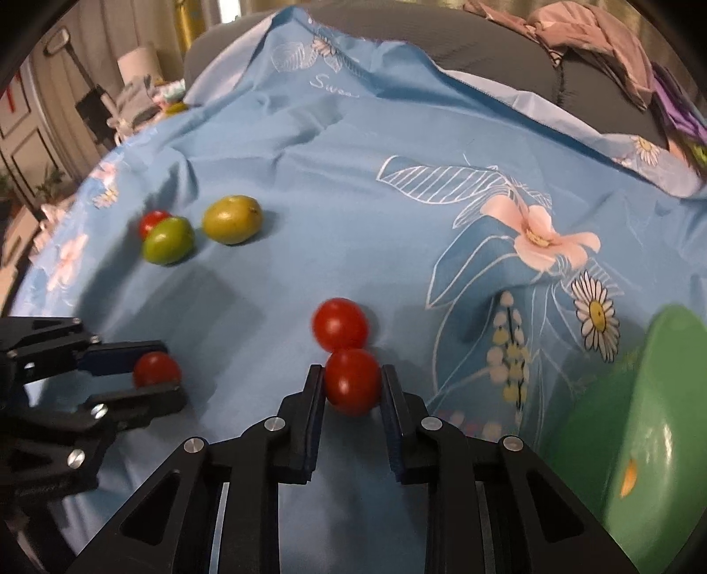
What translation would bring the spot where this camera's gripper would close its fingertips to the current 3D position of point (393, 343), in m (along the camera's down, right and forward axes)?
(-0.015, 0.021, 0.014)

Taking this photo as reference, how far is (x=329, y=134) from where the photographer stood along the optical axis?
0.241m

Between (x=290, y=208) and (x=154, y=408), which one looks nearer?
(x=154, y=408)

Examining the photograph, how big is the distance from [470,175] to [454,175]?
0.013m

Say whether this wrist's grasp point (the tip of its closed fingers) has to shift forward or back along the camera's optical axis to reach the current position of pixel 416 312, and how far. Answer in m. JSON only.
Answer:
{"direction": "forward", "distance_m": 0.023}

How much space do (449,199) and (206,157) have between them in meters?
0.222

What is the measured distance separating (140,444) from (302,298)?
0.140 m

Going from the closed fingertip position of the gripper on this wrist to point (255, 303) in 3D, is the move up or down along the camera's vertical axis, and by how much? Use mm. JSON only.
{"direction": "up", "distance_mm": 36}

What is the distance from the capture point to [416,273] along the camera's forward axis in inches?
6.47

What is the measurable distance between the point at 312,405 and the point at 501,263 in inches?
4.51

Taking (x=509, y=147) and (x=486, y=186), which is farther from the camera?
(x=509, y=147)

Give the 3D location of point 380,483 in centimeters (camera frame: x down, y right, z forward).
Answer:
(8.3, 1.3, 10.4)

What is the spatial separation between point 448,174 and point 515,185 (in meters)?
0.077

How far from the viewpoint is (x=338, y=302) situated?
13.3 cm

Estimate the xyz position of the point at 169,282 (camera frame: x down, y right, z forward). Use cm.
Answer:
(-1.5, -13.5, 16.9)

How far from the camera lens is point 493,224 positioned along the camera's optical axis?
142 mm

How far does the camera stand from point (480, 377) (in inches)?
4.06

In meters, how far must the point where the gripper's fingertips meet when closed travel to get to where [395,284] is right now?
0.063

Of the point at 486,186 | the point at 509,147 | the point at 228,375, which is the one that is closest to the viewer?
the point at 228,375

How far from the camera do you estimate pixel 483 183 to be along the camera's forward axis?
0.539 ft

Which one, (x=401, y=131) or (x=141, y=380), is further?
(x=401, y=131)

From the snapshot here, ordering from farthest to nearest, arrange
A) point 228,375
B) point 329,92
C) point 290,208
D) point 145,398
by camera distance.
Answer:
point 329,92 → point 290,208 → point 228,375 → point 145,398

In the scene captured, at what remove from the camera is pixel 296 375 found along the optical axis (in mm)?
135

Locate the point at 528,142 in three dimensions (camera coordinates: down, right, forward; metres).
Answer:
(-0.217, 0.237, 0.262)

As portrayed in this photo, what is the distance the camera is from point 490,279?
129 mm

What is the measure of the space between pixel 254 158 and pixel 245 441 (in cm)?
21.1

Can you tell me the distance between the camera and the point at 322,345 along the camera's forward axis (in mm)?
133
